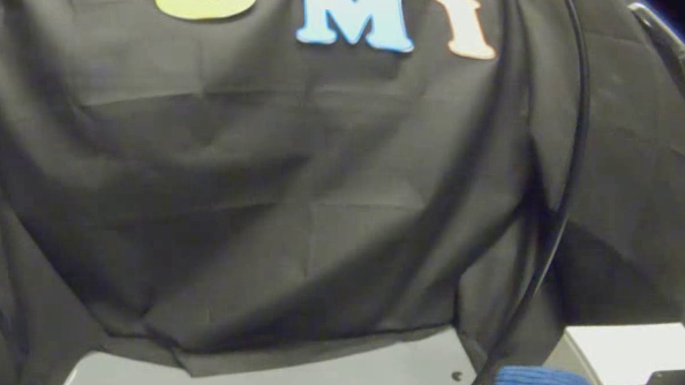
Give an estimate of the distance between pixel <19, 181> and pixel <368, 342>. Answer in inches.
49.8in

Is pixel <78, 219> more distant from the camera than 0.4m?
yes

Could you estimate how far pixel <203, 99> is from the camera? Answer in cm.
89.1cm

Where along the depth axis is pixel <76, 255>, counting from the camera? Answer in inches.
34.0in

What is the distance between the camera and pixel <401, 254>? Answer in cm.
114.4cm

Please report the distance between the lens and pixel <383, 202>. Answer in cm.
107.4cm

